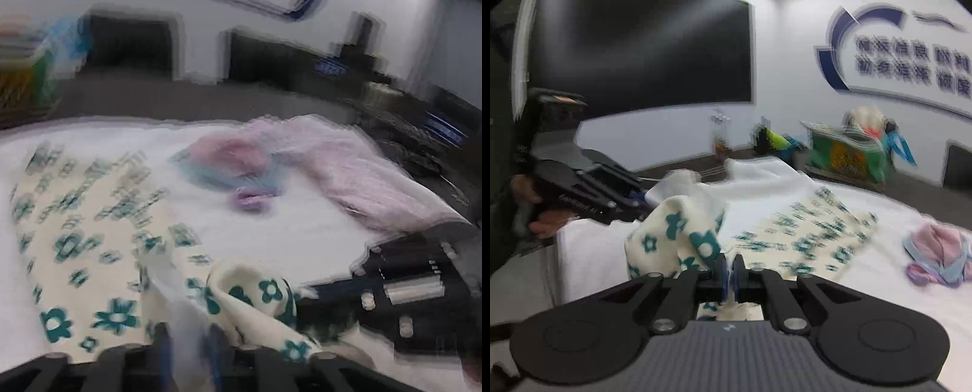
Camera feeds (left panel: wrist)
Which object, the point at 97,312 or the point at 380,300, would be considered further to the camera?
the point at 97,312

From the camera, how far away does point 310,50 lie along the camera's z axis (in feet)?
10.942

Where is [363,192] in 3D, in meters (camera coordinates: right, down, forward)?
(0.213, -0.011, 0.587)

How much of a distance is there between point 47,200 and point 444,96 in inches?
113.67

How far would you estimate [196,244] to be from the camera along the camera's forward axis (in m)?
0.352

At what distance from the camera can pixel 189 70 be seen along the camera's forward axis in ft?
9.587

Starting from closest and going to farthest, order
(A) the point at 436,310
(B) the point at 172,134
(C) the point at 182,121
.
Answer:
(A) the point at 436,310
(B) the point at 172,134
(C) the point at 182,121

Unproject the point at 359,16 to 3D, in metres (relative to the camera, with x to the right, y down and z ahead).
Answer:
(1.472, -2.185, 3.675)

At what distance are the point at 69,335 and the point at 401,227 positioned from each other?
0.536m

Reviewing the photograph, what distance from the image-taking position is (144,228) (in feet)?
1.065

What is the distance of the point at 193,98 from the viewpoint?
0.923 metres

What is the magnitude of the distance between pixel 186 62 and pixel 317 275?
2822 mm

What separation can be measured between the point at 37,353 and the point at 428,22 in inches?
195.02

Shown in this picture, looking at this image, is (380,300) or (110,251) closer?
(380,300)

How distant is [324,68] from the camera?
300.1 centimetres

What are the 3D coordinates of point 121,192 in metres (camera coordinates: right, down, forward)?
(-0.125, -0.006, 0.357)

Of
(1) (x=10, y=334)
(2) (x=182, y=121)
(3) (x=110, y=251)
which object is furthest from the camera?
(2) (x=182, y=121)

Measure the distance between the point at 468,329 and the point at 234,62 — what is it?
1724mm

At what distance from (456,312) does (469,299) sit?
0.013 metres

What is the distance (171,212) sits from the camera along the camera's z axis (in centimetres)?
37.5

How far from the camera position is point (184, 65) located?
2875 millimetres

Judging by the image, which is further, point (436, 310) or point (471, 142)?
point (471, 142)

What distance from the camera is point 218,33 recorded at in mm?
2883
